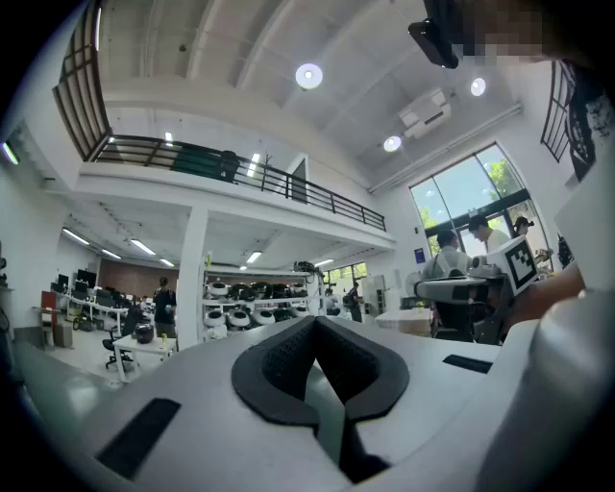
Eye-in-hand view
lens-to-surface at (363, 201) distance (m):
4.84
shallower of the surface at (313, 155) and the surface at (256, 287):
surface at (256, 287)
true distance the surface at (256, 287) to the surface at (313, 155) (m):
3.63
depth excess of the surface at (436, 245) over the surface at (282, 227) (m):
1.24
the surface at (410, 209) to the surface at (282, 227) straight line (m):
4.36
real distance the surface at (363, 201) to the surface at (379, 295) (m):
3.27
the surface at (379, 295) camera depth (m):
4.43
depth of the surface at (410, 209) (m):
4.30
